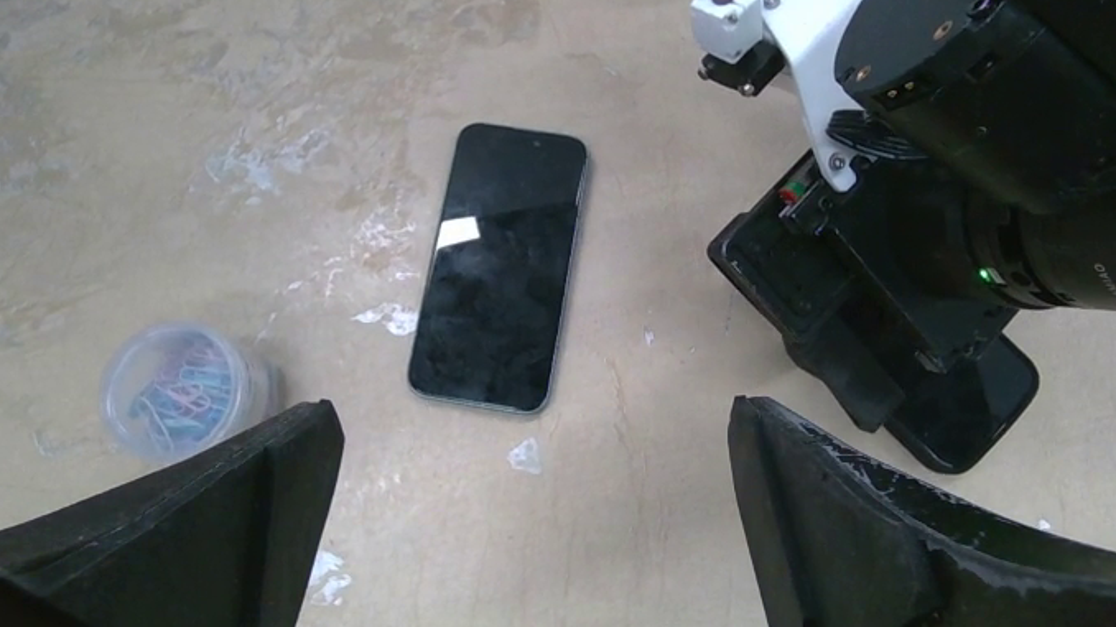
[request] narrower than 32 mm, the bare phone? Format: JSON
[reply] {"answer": false}
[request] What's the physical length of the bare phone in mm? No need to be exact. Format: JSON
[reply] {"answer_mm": 143}
